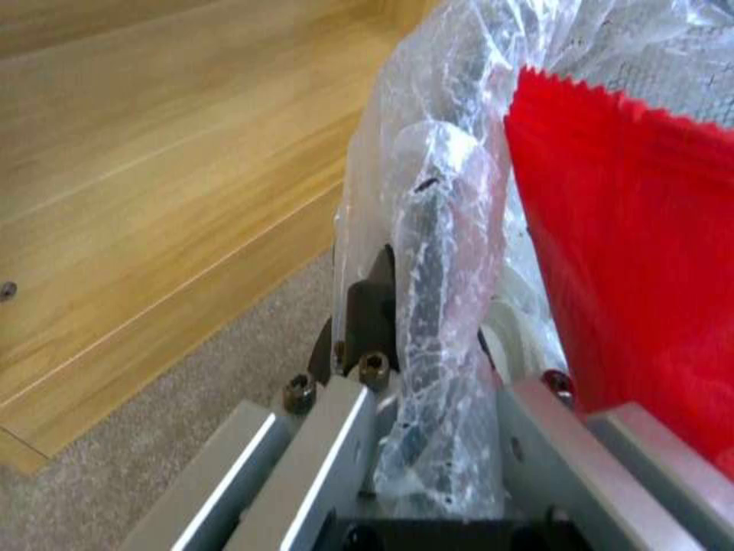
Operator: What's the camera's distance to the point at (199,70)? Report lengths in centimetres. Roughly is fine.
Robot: 40
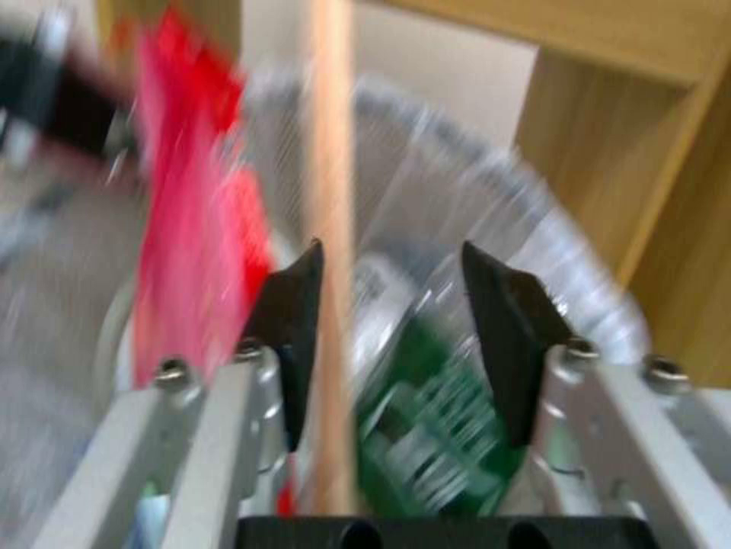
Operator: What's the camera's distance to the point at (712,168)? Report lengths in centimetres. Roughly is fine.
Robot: 43
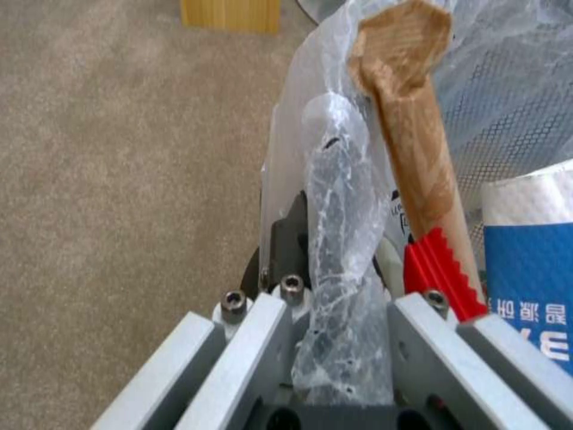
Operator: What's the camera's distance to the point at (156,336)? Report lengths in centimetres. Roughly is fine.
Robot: 37
